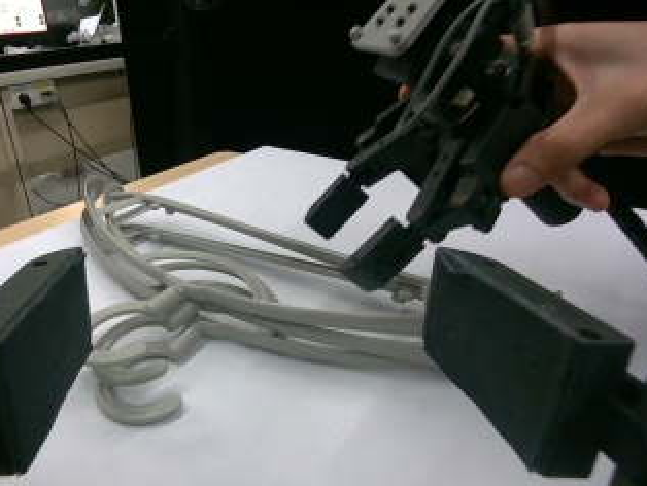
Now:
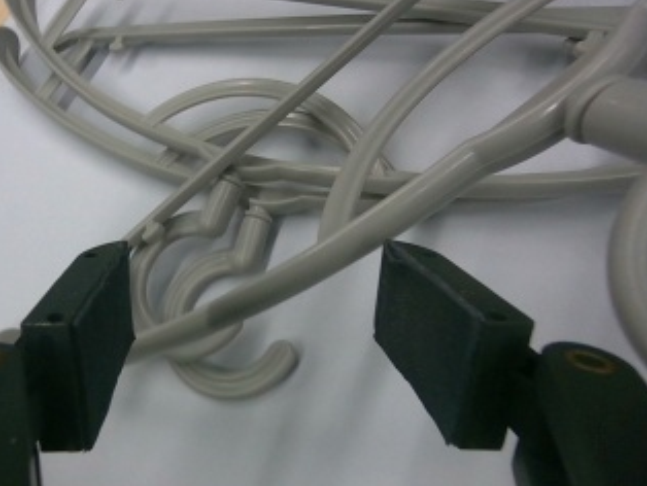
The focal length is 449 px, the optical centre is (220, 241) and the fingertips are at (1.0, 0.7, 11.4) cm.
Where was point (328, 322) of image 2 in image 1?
[214, 389]
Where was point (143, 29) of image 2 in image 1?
[173, 233]
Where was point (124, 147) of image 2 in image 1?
[133, 281]
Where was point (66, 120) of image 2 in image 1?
[106, 262]
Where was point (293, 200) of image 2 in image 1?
[220, 324]
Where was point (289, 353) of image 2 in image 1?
[178, 401]
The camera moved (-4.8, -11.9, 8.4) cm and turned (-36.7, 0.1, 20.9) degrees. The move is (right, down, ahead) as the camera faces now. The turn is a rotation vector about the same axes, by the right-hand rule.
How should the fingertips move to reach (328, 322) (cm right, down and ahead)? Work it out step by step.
Match in image 1: (214, 389)
Lens distortion: small
Corrected for the turn = (214, 389) rotated by (36.7, -0.1, -20.9) degrees = (213, 90)
Shift in y = 90 - 322 = -232 px
Pixels from centre = 90 - 241 = -151 px
Depth = (focal length * move down - pixels from centre * move ahead) / shift = (449 * (-11.9) - (-151) * 8.4) / (-232) = (-5343.1 - (-1268.4)) / (-232) = -4074.7 / (-232) = 17.6 cm
Right of the camera = (x - centre x) * depth / focal length = (328 - 220) * 17.6 / 449 = 4.2 cm
Down from the camera = (y - centre y) * depth / focal length = (322 - 241) * 17.6 / 449 = 3.2 cm
From the fingertips = (right, down, depth) - fingertips = (4.2, 3.2, 17.6) - (1.0, 0.7, 11.4) = (3.2, 2.5, 6.2) cm
Between the fingers? no
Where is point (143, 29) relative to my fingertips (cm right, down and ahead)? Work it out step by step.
Match in image 1: (173, 233)
Lens distortion: small
Corrected for the turn = (173, 233) rotated by (36.7, -0.1, -20.9) degrees = (99, -72)
Shift in y = -72 - 29 = -101 px
Pixels from centre = -72 - 241 = -313 px
Depth = (focal length * move down - pixels from centre * move ahead) / shift = (449 * (-11.9) - (-313) * 8.4) / (-101) = (-5343.1 - (-2629.2)) / (-101) = -2713.9 / (-101) = 26.9 cm
Right of the camera = (x - centre x) * depth / focal length = (143 - 220) * 26.9 / 449 = -4.6 cm
Down from the camera = (y - centre y) * depth / focal length = (29 - 241) * 26.9 / 449 = -12.7 cm
From the fingertips = (right, down, depth) - fingertips = (-4.6, -12.7, 26.9) - (1.0, 0.7, 11.4) = (-5.6, -13.4, 15.5) cm
Between the fingers? no
